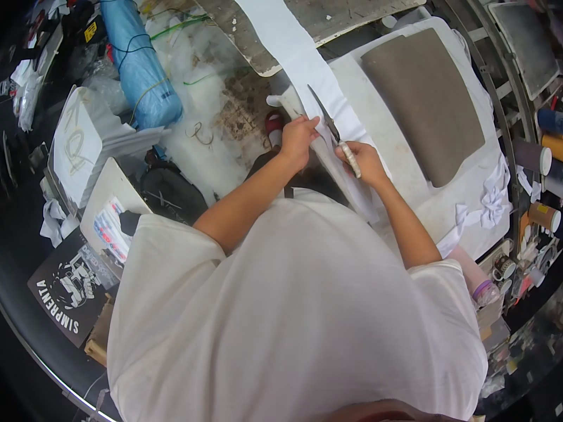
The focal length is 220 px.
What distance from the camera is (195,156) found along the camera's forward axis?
51.04 inches

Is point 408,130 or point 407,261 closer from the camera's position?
point 407,261

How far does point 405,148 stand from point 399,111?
0.107 m

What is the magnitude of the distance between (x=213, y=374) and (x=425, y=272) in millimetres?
356

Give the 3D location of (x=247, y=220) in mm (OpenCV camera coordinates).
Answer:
(-58, 17, 374)

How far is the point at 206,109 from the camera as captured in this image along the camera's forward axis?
1.192 metres

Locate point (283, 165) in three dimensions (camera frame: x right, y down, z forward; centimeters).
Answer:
(0.4, -8.8, 41.1)

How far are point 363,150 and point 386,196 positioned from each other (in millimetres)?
110

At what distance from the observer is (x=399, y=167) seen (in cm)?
49.8

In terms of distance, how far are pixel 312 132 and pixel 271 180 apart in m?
0.171

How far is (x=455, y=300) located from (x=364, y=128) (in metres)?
0.413

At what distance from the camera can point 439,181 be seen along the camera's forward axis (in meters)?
0.459

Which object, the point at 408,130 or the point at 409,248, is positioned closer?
the point at 409,248

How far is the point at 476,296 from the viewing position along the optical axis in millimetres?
393

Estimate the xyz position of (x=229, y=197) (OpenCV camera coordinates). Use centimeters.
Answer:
(-9.1, -2.3, 37.2)

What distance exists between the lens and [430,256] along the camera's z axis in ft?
1.166

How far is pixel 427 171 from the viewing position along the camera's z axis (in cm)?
47.0

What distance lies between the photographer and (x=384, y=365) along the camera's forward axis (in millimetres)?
147

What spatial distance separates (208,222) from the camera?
1.134 feet

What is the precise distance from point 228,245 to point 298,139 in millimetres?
237
